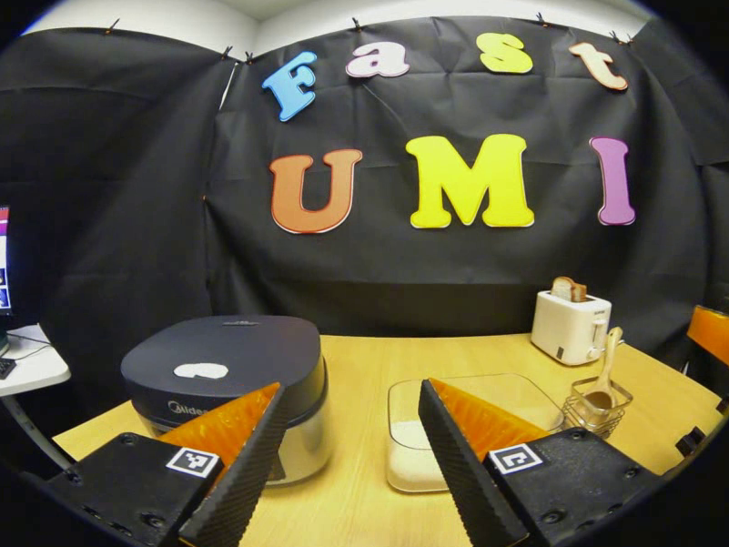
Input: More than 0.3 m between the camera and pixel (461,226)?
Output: Yes.
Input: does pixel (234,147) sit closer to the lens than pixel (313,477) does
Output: No.
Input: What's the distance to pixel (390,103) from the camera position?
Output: About 0.722 m.
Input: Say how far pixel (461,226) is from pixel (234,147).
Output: About 0.821 m.
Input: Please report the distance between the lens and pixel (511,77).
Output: About 0.583 m.
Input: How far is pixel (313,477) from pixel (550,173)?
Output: About 0.862 m.
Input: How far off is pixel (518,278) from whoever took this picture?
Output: About 0.687 m.
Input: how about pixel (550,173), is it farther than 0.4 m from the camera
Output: Yes.
